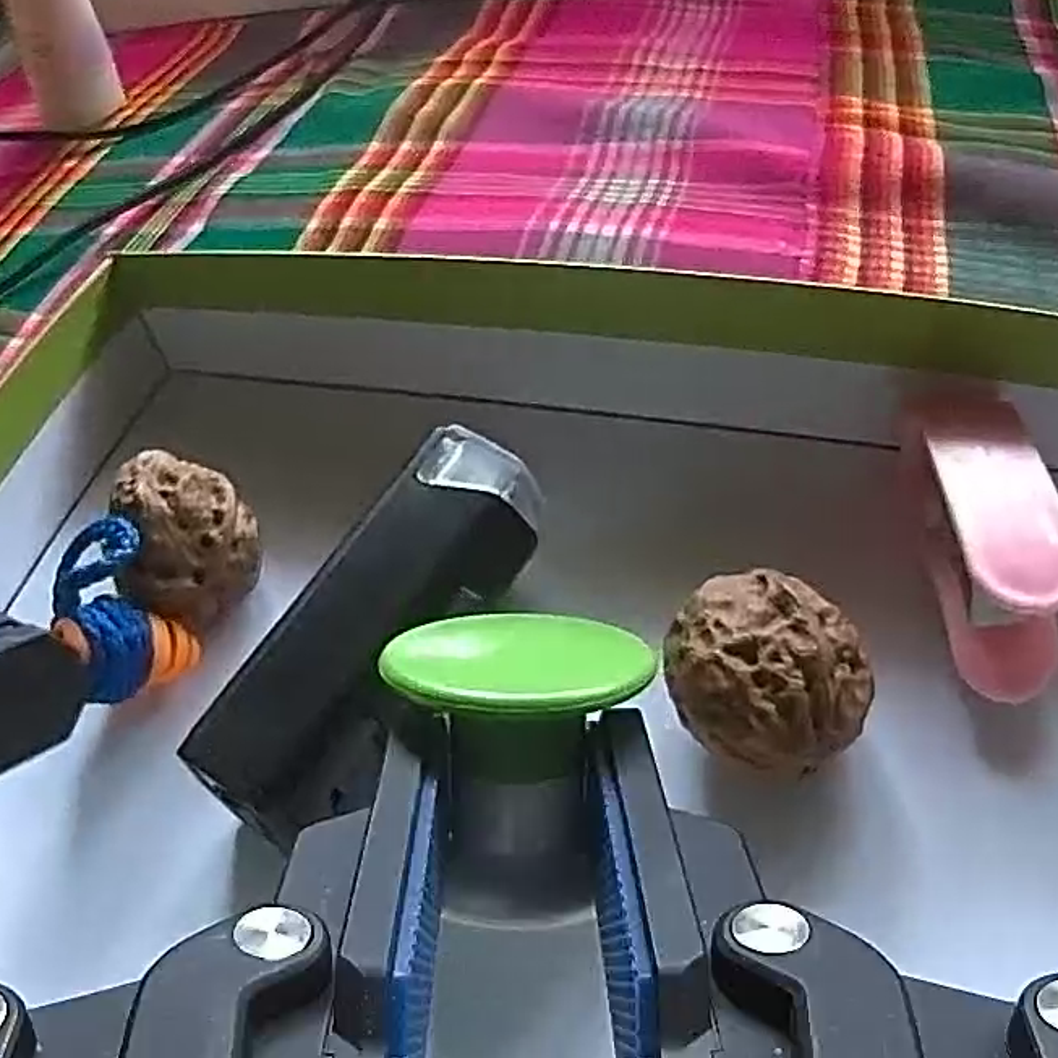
**Which direction, right or left, should a viewer glance to move from the pink clip over to the green-capped stopper in this picture?**
left

**Which side of the pink clip, left or right from the camera's view, is nearer to the green-capped stopper for a hand to reach in?**
left

